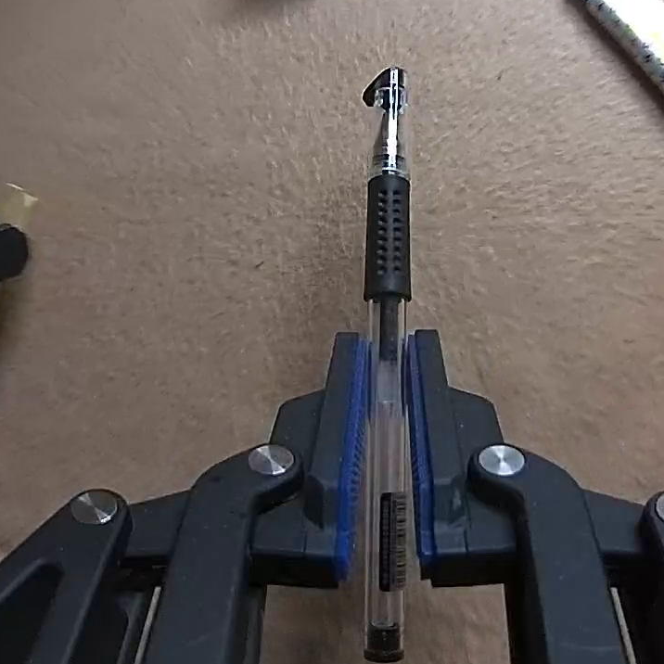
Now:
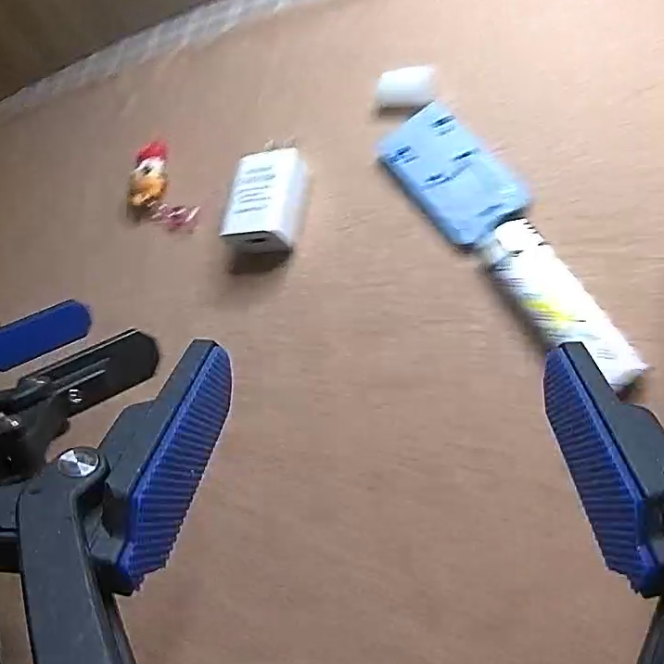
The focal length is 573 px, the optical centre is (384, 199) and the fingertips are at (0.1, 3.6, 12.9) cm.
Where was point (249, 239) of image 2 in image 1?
out of view
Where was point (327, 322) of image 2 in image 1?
[371, 36]
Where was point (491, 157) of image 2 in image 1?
out of view
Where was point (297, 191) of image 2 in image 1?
out of view
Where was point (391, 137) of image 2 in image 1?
out of view
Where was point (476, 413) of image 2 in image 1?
[559, 141]
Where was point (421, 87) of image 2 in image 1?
out of view
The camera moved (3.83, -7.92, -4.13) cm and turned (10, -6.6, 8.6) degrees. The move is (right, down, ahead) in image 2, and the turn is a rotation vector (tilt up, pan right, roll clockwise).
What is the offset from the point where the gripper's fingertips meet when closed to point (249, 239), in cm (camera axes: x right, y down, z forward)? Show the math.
In image 1: out of view, so can't triangulate
Depth ≈ 27.6 cm
Right of the camera ≈ -6.7 cm
Down from the camera ≈ 2.0 cm
From the fingertips = (right, down, depth) − fingertips = (-6.7, 2.0, 27.6) − (0.1, 3.6, 12.9) = (-6.8, -1.6, 14.7) cm
Between the fingers? no
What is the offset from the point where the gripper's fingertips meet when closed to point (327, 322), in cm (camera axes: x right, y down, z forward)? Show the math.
In image 1: (371, 36)
Lens distortion: small
Corrected for the turn = (371, 36) rotated by (-10, 6.6, -8.6) degrees = (420, 138)
Disparity in y = 138 − 322 = -184 px
Pixels from centre = 138 − 199 = -61 px
Depth = (focal length × move down − pixels from centre × move ahead) ÷ disparity = (573 × (-7.92) − (-61) × (-4.13)) ÷ (-184) = (-4538.16 − 251.93) ÷ (-184) = -4790.09 ÷ (-184) = 26.0 cm
Right of the camera = (x − centre x) × depth ÷ focal length = (327 − 384) × 26.0 ÷ 573 = -2.6 cm
Down from the camera = (y − centre y) × depth ÷ focal length = (322 − 199) × 26.0 ÷ 573 = 5.6 cm
From the fingertips = (right, down, depth) − fingertips = (-2.6, 5.6, 26.0) − (0.1, 3.6, 12.9) = (-2.7, 2.0, 13.1) cm
Between the fingers? no
